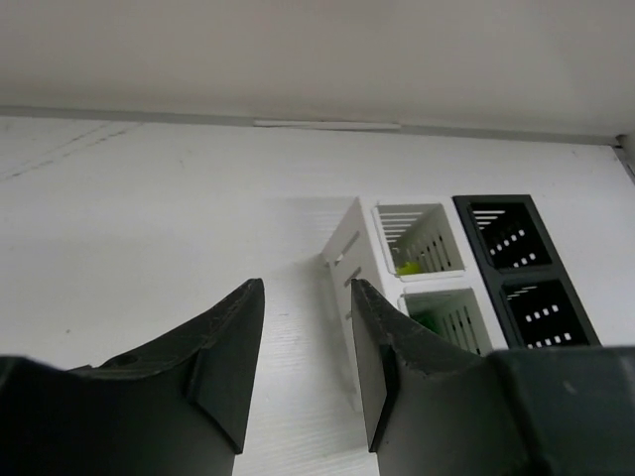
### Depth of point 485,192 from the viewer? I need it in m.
Depth: 0.606m.

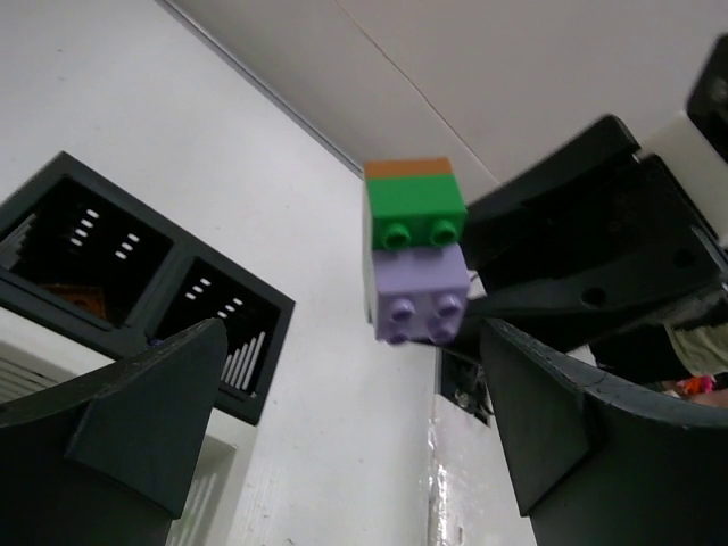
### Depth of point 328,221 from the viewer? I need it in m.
Depth: 0.655m.

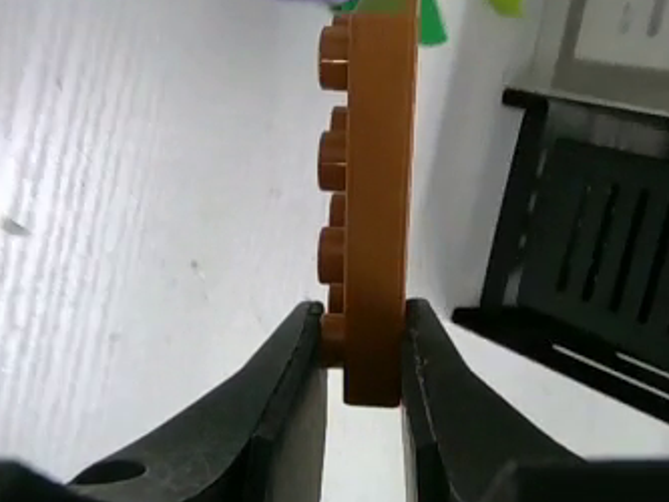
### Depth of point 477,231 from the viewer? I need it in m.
Depth: 0.356m.

